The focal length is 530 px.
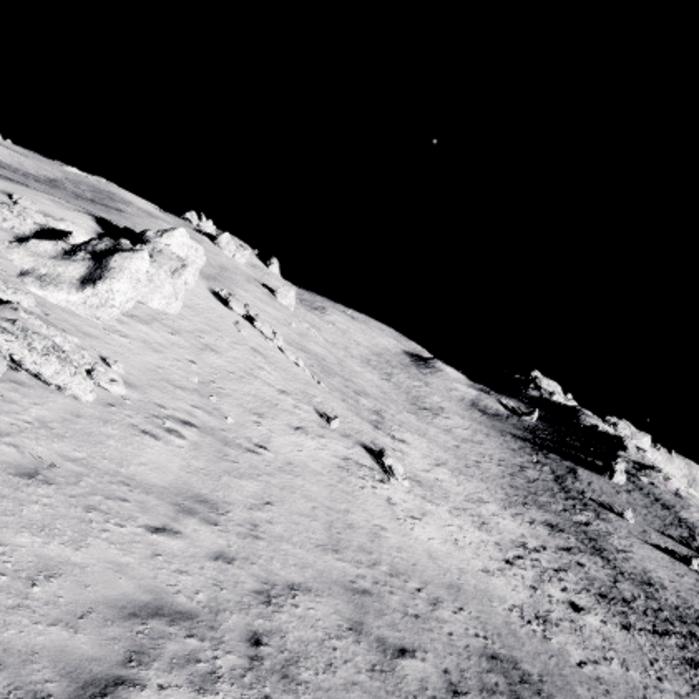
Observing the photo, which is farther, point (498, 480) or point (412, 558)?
point (498, 480)

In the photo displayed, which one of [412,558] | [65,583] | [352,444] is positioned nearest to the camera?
[65,583]

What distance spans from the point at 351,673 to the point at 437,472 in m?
25.9

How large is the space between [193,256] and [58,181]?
40491 mm

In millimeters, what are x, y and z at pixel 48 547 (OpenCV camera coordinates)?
(-3710, 2484, 7297)

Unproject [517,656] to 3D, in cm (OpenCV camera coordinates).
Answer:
(449, 809, 1382)

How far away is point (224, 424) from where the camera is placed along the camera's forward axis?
1703 centimetres

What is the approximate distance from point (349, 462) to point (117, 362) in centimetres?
982

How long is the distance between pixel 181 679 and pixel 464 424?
6658 centimetres

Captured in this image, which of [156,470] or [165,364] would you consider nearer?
[156,470]

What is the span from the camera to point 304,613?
9.73m

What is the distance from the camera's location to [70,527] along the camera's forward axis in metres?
7.95

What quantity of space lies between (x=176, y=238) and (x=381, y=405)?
2801cm

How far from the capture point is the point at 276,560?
11.1 m

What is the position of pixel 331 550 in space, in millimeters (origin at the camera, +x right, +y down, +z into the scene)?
(-350, 4937, 13372)

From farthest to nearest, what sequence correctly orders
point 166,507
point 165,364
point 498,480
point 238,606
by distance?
point 498,480 → point 165,364 → point 166,507 → point 238,606

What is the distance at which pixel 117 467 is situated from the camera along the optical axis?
10.5 metres

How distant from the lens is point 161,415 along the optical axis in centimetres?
1420

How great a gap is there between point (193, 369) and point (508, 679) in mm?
13299

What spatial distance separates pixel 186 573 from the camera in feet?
28.3

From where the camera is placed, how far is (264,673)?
744 centimetres

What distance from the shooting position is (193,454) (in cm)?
1338

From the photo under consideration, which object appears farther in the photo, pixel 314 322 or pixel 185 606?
pixel 314 322
